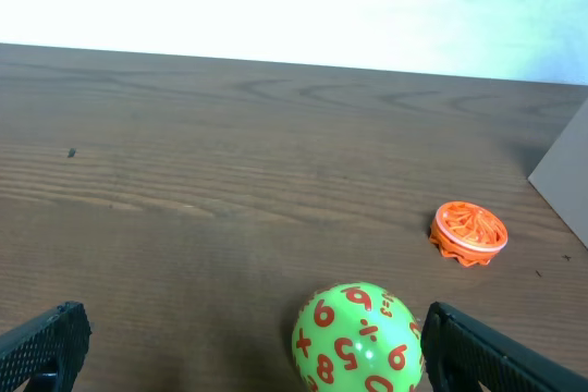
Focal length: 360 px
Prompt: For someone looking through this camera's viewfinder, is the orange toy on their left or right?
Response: right

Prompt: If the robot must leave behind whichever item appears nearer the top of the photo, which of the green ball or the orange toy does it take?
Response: the green ball

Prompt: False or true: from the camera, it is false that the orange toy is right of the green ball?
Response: false

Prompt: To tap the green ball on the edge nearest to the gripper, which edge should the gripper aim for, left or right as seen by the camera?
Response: left

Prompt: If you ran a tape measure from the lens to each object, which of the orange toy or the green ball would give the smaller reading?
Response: the green ball

